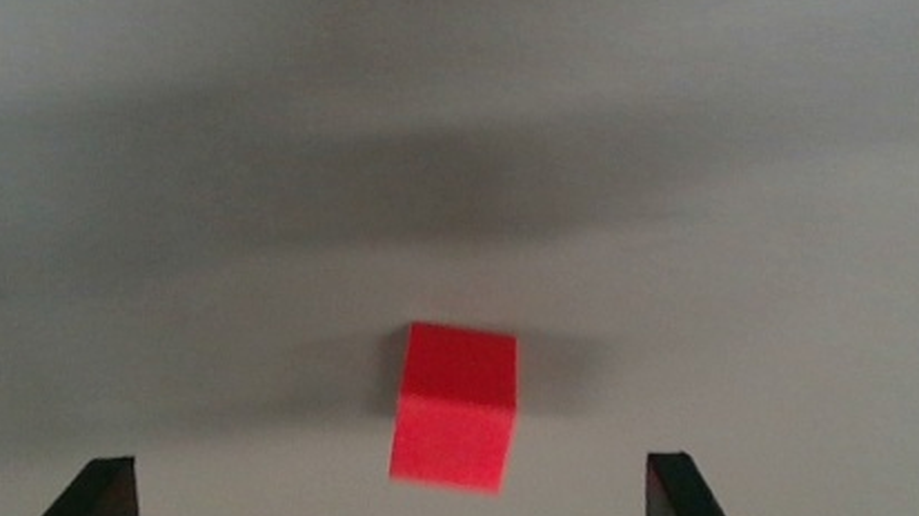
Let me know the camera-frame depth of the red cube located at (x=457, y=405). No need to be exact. approx. 26 cm
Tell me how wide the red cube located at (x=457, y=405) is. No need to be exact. approx. 4 cm
